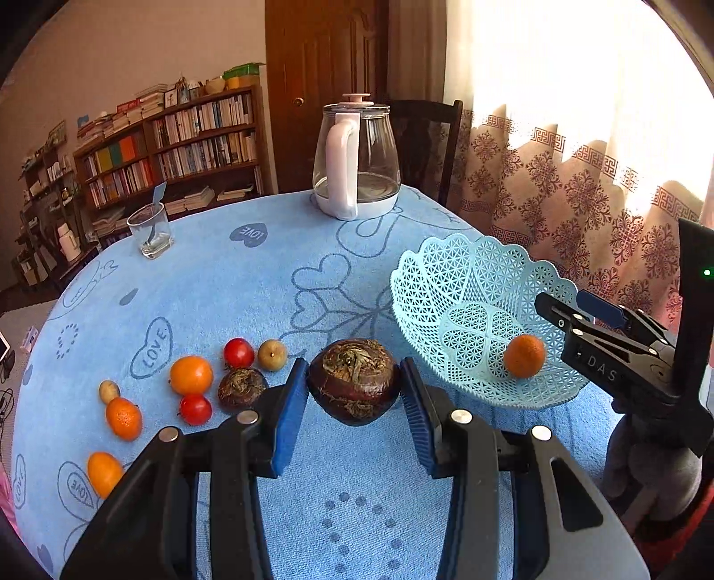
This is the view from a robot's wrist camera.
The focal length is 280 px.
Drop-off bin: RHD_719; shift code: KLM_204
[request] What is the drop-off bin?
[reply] The drop-off bin is RHD_719.
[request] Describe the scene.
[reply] A gripper holds a dark, round, brownish object above a table with a blue heart-patterned cloth. Small round fruits or vegetables, a lattice basket, a glass and a clear kettle are on the table. Behind it are bookshelves, a wooden door and a curtained window.
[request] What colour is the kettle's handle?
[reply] The kettle's handle is pale pink.
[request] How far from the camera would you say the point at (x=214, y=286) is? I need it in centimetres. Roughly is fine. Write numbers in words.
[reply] Thirty-two centimetres.
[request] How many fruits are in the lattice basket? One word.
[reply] One
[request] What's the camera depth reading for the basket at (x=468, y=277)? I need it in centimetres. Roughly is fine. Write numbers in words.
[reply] Thirty centimetres.
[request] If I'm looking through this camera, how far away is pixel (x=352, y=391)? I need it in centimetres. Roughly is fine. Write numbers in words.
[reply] Ten centimetres.
